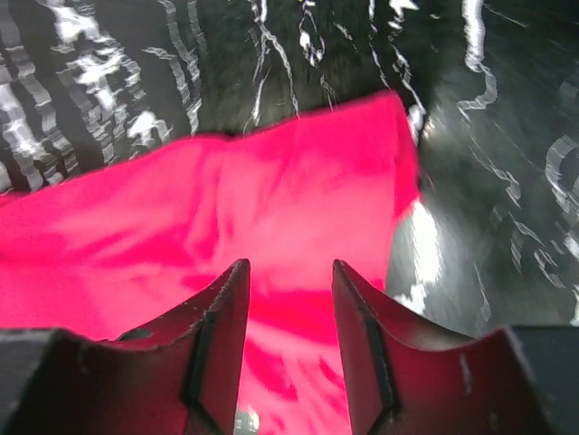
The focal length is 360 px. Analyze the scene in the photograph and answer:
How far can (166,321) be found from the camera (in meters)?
0.085

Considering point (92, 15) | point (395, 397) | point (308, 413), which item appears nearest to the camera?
point (395, 397)

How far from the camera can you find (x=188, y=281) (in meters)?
0.288

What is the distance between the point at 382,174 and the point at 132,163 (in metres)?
0.190

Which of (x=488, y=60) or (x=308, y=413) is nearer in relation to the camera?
(x=488, y=60)

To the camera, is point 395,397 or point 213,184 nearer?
point 395,397

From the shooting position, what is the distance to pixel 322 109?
226 millimetres

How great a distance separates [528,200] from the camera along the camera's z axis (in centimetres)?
21.3

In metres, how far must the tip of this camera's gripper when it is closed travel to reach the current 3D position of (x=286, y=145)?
0.103

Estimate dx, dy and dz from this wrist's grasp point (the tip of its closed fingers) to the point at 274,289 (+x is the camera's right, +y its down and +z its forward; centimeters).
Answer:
(-1.2, 3.2, 11.8)

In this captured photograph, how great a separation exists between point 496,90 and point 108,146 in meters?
0.277

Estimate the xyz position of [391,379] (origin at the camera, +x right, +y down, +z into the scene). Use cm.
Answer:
(1.8, 2.9, 6.4)

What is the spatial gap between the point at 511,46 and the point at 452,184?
80 millimetres

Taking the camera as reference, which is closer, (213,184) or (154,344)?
(154,344)

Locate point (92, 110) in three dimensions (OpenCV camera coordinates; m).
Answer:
(-0.156, -0.087, 0.274)

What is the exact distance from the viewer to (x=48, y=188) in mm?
296

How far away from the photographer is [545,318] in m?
0.240

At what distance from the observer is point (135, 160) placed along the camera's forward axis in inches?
10.81

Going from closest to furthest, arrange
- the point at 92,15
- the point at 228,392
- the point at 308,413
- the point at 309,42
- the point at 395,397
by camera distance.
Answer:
the point at 395,397 < the point at 228,392 < the point at 309,42 < the point at 92,15 < the point at 308,413

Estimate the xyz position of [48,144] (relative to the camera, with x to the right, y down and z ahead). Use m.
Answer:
(-0.209, -0.066, 0.300)

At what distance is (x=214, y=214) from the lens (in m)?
0.255

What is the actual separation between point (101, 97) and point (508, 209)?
29.7 cm

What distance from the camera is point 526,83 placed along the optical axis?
190 millimetres

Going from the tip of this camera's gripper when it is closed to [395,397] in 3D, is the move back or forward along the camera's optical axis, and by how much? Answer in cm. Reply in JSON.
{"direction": "back", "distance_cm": 8.6}

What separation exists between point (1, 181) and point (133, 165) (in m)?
0.167

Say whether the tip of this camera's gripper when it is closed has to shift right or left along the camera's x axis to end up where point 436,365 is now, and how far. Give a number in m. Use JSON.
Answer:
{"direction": "right", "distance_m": 0.020}

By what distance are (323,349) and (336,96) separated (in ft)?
0.571
